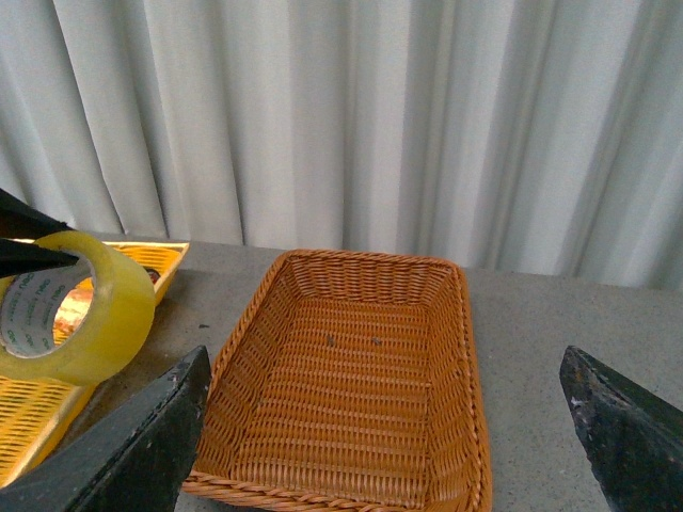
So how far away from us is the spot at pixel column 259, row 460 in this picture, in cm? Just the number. 36.6
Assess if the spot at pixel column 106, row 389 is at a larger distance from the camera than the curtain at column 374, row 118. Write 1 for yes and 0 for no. 0
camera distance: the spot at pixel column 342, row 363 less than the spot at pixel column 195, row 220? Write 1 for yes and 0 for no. 1
